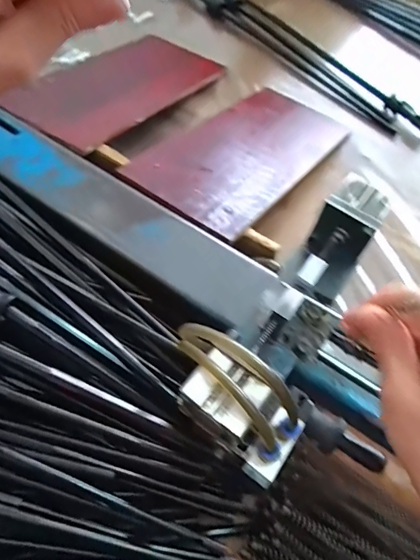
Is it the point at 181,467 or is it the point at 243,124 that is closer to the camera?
the point at 181,467

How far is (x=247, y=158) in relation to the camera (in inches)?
21.80

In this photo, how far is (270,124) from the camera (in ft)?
2.062

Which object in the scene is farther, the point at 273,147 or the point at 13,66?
the point at 273,147

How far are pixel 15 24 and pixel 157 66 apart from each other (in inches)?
21.42

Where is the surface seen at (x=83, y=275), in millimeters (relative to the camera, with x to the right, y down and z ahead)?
(-130, -4, 423)

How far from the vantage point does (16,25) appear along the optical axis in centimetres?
16.9

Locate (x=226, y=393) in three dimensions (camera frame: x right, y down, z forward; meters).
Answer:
(0.012, 0.079, 0.283)

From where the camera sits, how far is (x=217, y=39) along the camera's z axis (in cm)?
78.4

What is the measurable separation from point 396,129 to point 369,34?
0.231m

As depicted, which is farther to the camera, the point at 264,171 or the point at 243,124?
the point at 243,124

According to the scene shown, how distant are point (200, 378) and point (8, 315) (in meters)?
0.177

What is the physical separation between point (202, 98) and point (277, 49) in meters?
0.210

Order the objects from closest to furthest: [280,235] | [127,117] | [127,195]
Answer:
[127,195] → [280,235] → [127,117]

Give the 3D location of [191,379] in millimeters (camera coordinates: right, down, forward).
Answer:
(-13, 69, 287)

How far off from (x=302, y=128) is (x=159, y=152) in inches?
9.35

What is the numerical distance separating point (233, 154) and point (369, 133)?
26.6 cm

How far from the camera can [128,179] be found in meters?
0.483

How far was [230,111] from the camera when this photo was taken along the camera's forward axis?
626 millimetres

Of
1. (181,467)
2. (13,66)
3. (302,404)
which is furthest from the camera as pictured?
(181,467)

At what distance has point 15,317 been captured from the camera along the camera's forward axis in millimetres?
348

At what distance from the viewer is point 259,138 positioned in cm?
59.5

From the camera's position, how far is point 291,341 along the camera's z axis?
38.4 centimetres
